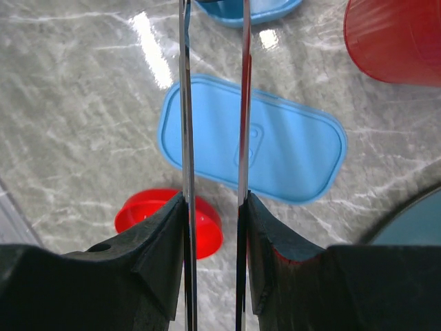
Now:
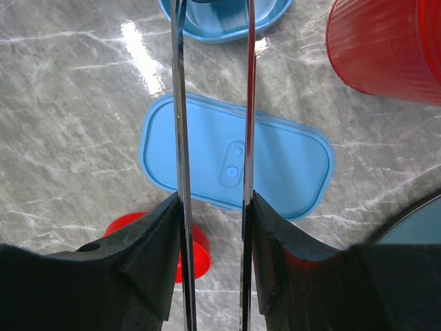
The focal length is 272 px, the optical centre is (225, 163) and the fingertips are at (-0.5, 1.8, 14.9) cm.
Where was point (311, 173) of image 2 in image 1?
[322, 158]
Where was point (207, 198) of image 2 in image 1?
[220, 179]
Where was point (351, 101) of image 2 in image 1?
[366, 88]
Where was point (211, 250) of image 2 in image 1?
[223, 230]
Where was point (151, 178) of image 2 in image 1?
[167, 158]
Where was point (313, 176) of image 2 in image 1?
[325, 161]
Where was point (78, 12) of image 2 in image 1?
out of view
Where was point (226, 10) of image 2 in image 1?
out of view
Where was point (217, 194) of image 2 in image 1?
[230, 175]
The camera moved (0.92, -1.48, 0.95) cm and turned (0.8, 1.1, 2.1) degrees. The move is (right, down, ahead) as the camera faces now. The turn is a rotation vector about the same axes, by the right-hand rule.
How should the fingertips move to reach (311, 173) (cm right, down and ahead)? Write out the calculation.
Match in image 1: (322, 158)
Lens distortion: small
With the camera's turn undone = (322, 158) rotated by (-0.8, -1.1, -2.1) degrees = (316, 158)
Parallax in y = 158 - 173 = -15 px
Pixels from centre = 158 - 163 = -5 px
Depth = (focal length · move down - pixels from centre · move ahead) / parallax = (272 · (-1.48) - (-5) · 0.95) / (-15) = (-402.56 - (-4.75)) / (-15) = -397.81 / (-15) = 26.5 cm
Right of the camera = (x - centre x) · depth / focal length = (311 - 225) · 26.5 / 272 = 8.4 cm
Down from the camera = (y - centre y) · depth / focal length = (173 - 163) · 26.5 / 272 = 1.0 cm
Offset = (right, down, depth) - fingertips = (8.4, 1.0, 26.5) - (-0.5, 1.8, 14.9) = (8.9, -0.8, 11.6) cm
Is that point where the fingertips would close? no
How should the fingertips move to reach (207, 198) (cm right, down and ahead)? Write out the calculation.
Match in image 1: (220, 179)
Lens distortion: small
With the camera's turn undone = (220, 179) rotated by (-0.8, -1.1, -2.1) degrees = (215, 183)
Parallax in y = 183 - 198 = -15 px
Pixels from centre = 183 - 163 = 20 px
Depth = (focal length · move down - pixels from centre · move ahead) / parallax = (272 · (-1.48) - 20 · 0.95) / (-15) = (-402.56 - 19) / (-15) = -421.56 / (-15) = 28.1 cm
Right of the camera = (x - centre x) · depth / focal length = (207 - 225) · 28.1 / 272 = -1.9 cm
Down from the camera = (y - centre y) · depth / focal length = (198 - 163) · 28.1 / 272 = 3.6 cm
Offset = (right, down, depth) - fingertips = (-1.9, 3.6, 28.1) - (-0.5, 1.8, 14.9) = (-1.4, 1.8, 13.2) cm
Is that point where the fingertips would close? no
